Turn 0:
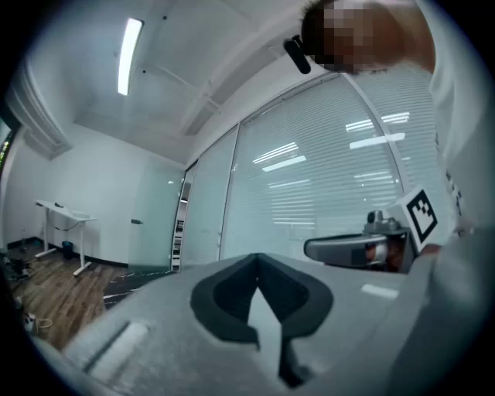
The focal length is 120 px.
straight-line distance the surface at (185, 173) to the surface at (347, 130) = 292.5 centimeters
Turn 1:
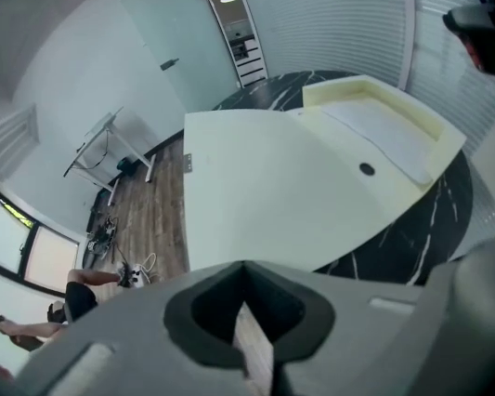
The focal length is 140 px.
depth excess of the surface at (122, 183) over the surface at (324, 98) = 159.1 centimeters
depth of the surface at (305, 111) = 30.0 centimeters
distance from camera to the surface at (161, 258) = 102.0 centimeters
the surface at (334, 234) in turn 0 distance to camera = 43.2 centimeters
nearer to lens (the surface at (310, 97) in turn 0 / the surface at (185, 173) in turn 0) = the surface at (310, 97) in turn 0
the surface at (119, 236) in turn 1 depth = 127.3 centimeters
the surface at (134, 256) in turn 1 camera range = 109.5 centimeters
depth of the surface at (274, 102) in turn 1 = 37.5 centimeters
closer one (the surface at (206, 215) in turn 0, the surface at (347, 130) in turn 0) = the surface at (347, 130) in turn 0
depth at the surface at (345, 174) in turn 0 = 44.9 centimeters
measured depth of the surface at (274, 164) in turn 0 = 75.2 centimeters
